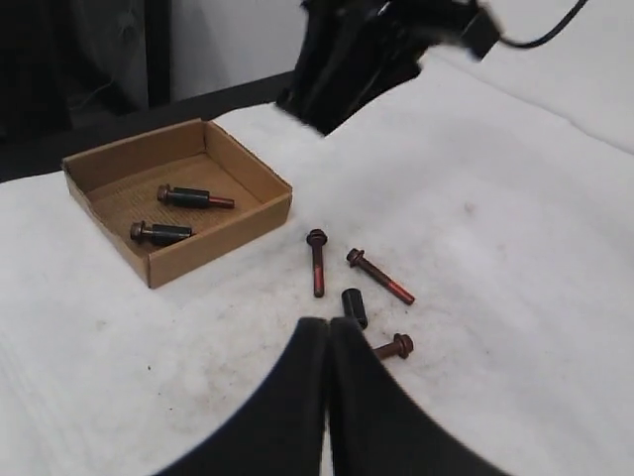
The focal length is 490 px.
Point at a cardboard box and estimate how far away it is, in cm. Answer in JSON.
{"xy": [113, 178], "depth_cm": 50.1}
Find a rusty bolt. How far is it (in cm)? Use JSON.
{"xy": [401, 347], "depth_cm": 39.5}
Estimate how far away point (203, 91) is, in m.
1.454
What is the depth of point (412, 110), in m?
0.738
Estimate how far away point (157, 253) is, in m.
0.391
